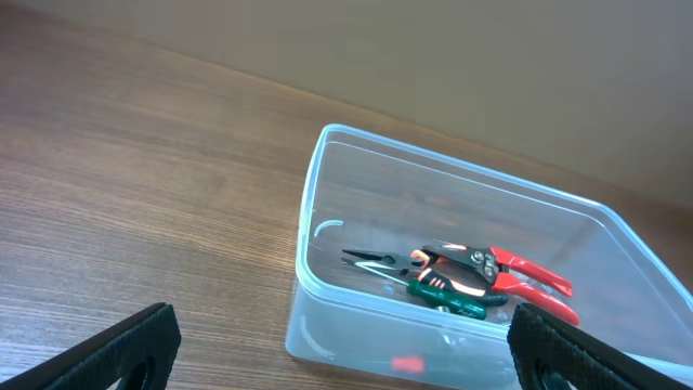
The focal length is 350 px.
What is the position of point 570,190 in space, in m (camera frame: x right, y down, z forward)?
(0.392, -0.010, 0.616)

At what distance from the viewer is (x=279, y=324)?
26.5cm

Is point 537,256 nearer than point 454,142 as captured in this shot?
Yes

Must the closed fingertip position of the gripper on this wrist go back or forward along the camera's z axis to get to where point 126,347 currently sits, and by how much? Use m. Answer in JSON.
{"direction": "back", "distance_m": 0.022}

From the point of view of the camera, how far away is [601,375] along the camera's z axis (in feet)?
0.206

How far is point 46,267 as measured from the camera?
24.4 cm

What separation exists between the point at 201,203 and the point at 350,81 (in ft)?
1.165

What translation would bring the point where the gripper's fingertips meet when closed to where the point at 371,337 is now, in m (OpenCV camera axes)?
(0.016, 0.056, 0.127)

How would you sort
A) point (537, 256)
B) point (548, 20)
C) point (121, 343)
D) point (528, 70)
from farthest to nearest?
point (528, 70), point (548, 20), point (537, 256), point (121, 343)

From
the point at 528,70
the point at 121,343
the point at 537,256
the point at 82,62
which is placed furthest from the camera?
the point at 528,70

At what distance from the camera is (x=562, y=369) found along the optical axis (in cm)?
7.4

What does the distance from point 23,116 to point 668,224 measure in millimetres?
962

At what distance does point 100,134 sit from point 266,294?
257 mm

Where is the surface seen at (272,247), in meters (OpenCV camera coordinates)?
(-0.069, 0.047, 0.320)

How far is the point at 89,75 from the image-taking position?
0.446 m

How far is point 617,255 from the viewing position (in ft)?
1.104

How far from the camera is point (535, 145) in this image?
25.54 inches

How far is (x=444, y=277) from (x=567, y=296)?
0.483 feet

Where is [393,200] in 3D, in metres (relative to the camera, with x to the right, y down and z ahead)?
(0.047, 0.005, 0.367)

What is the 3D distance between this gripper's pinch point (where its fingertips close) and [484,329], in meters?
0.147

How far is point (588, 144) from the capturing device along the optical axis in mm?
641

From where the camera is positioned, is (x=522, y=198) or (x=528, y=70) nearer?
(x=522, y=198)

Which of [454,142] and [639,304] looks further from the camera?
[454,142]

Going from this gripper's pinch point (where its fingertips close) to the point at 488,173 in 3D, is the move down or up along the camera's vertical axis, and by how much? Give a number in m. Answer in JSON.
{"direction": "up", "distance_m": 0.055}

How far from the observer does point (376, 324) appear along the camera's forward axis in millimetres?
209

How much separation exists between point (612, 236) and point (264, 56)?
20.96 inches

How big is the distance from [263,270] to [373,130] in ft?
1.093
